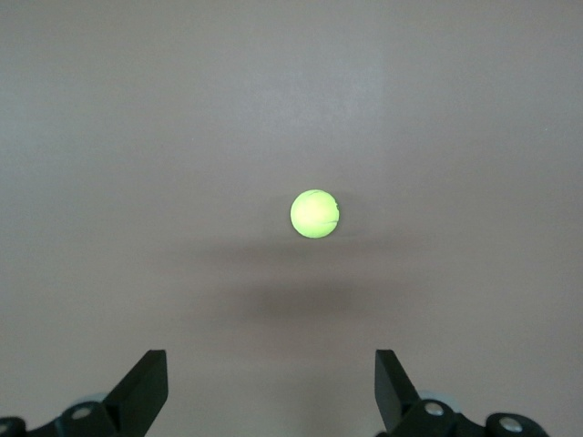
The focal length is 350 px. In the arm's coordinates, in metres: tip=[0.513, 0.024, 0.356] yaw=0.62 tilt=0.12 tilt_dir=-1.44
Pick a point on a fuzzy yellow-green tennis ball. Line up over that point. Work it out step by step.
Fuzzy yellow-green tennis ball: at (314, 208)
Where the gripper would land: (300, 221)
Offset right in the image ~ 0.020 m
Offset up in the image ~ 0.018 m
Image right, in the arm's axes = (cos(yaw), sin(yaw)) = (cos(0.62), sin(0.62)) = (0.814, 0.581)
Image up, in the arm's axes = (-sin(yaw), cos(yaw)) = (-0.581, 0.814)
Move = offset right * image right + offset up * image up = 0.020 * (0.814, 0.581) + 0.018 * (-0.581, 0.814) = (0.006, 0.026) m
Goal = tip + move = (0.513, 0.024) + (0.006, 0.026) = (0.519, 0.050) m
Distance to move = sqrt(0.006**2 + 0.026**2) = 0.027 m
Lined up before moving (within 0.02 m)? 0.027 >= 0.02, so no
